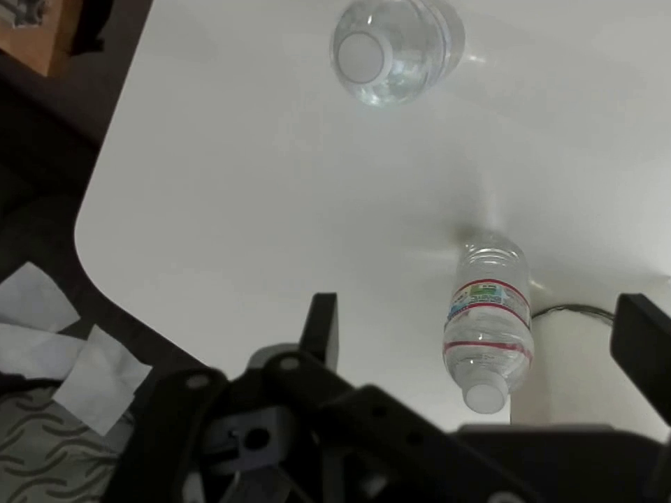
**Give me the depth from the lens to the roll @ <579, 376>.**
Around 0.385m.

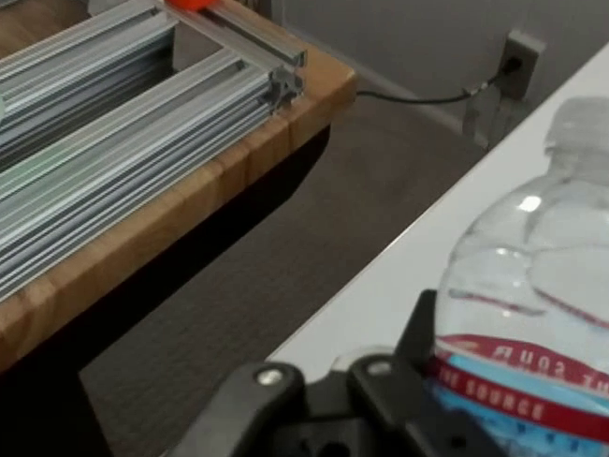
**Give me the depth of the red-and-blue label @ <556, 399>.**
Around 0.114m.

